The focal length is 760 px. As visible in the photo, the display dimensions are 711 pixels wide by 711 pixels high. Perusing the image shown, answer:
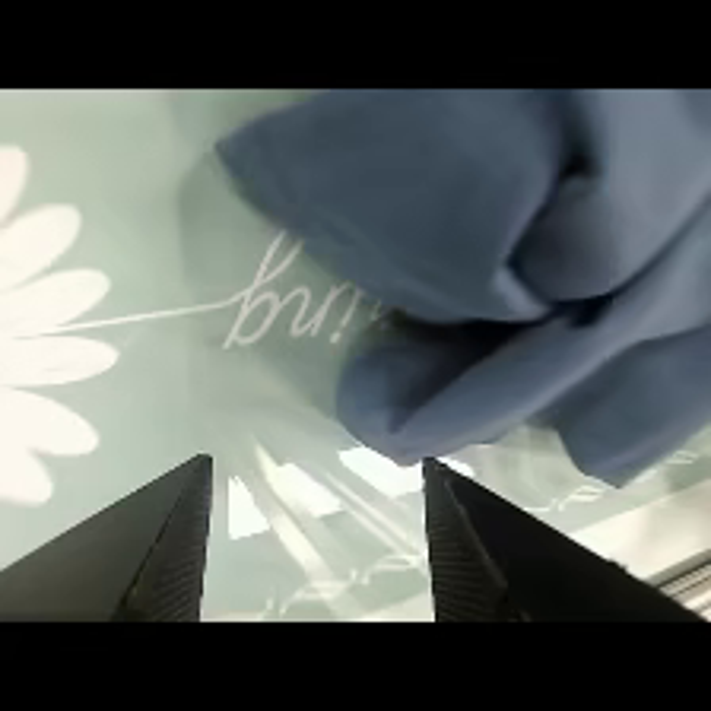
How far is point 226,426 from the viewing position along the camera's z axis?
0.800ft

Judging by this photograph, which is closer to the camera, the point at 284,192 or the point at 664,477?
the point at 284,192

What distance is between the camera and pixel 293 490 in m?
0.265

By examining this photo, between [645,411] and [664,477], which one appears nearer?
[645,411]

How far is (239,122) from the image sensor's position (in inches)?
8.74

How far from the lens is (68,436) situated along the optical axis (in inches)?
8.59

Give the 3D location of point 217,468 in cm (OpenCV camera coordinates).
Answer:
(-3.7, 3.2, 24.6)

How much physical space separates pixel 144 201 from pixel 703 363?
0.653 feet

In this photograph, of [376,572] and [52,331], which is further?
[376,572]

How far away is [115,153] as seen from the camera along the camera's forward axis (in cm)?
20.6

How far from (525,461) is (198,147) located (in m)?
0.199

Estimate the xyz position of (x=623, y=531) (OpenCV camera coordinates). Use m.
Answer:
(0.151, 0.085, 0.394)

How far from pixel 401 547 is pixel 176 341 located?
130 mm

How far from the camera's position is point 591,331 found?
0.714ft

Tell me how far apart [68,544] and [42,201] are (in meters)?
0.141

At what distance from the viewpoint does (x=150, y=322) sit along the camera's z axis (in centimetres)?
22.2

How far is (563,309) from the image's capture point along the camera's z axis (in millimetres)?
221

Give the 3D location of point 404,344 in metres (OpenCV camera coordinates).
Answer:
(0.026, -0.008, 0.267)

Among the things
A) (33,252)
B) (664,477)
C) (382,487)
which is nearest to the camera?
(33,252)

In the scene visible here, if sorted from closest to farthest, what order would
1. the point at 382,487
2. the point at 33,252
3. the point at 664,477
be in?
the point at 33,252, the point at 382,487, the point at 664,477

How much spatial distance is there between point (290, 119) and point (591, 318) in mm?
102

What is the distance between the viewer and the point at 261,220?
23.2 cm
